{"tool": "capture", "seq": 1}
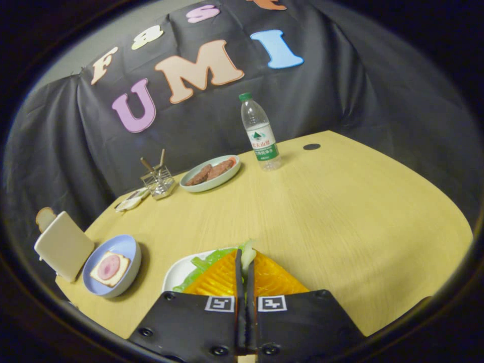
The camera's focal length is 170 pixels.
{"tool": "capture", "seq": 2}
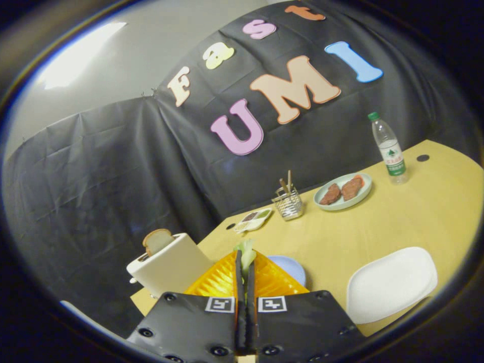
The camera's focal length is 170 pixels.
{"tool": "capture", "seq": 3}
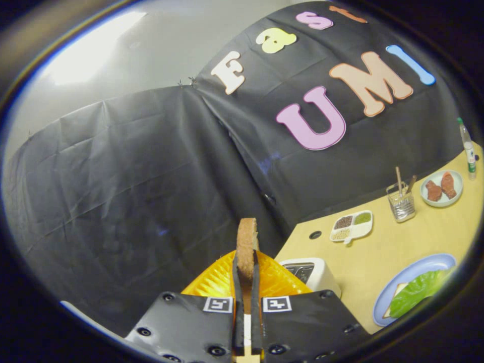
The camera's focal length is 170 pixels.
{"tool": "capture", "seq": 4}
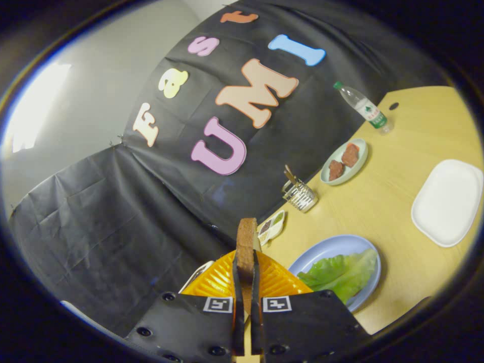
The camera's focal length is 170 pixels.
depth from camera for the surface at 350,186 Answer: The picture puts the surface at 350,186 at a depth of 397 millimeters.
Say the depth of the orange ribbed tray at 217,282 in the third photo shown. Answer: The range from the camera to the orange ribbed tray at 217,282 in the third photo shown is 85 millimeters.
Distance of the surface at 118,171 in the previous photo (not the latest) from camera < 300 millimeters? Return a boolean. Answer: false
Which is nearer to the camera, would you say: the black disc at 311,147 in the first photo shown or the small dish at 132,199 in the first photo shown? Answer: Of the black disc at 311,147 in the first photo shown and the small dish at 132,199 in the first photo shown, the one in front from the camera's view is the black disc.
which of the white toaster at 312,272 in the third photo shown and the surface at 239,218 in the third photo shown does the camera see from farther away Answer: Of the white toaster at 312,272 in the third photo shown and the surface at 239,218 in the third photo shown, the camera is farther from the surface at 239,218 in the third photo shown.
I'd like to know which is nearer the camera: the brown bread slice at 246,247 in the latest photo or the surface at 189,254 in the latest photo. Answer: Between the brown bread slice at 246,247 in the latest photo and the surface at 189,254 in the latest photo, the one closer to the camera is the brown bread slice at 246,247 in the latest photo.
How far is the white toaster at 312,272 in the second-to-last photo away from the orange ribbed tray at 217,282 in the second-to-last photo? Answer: Between the white toaster at 312,272 in the second-to-last photo and the orange ribbed tray at 217,282 in the second-to-last photo, the distance is 207 millimeters.
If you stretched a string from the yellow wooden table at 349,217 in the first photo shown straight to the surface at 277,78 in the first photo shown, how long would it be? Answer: The straight-line distance between the yellow wooden table at 349,217 in the first photo shown and the surface at 277,78 in the first photo shown is 721 millimeters.
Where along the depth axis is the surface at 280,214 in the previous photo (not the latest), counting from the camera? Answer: Along the camera's viewing axis, the surface at 280,214 in the previous photo (not the latest) is 977 millimeters out.
